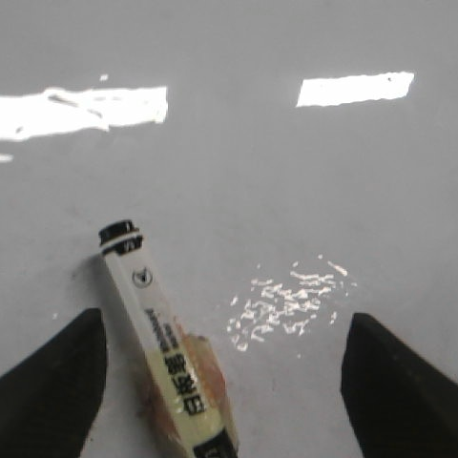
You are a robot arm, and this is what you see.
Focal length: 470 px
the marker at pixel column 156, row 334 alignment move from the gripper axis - 24 millimetres left / 25 millimetres down
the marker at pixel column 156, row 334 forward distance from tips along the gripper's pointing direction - 39 millimetres
